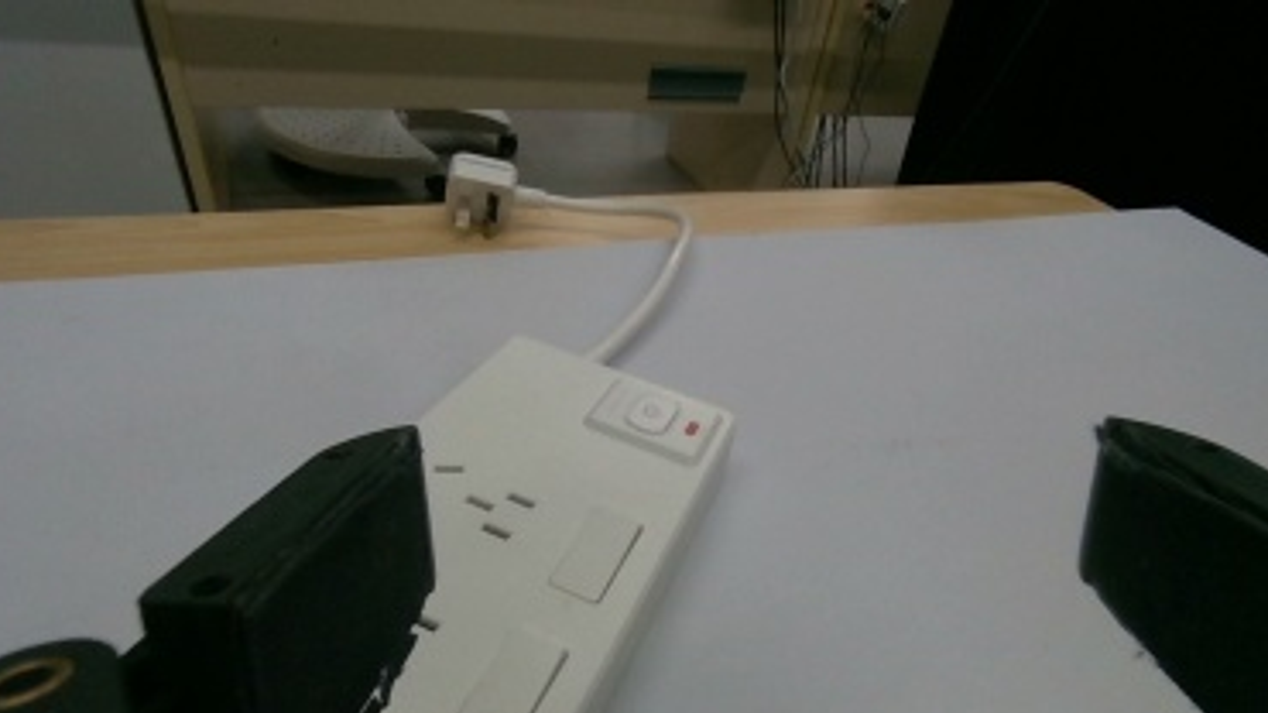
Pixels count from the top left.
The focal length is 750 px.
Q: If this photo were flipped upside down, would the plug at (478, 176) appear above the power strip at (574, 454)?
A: no
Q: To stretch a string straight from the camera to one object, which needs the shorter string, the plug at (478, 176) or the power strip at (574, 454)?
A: the power strip
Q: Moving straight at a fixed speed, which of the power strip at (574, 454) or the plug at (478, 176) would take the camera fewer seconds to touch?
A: the power strip
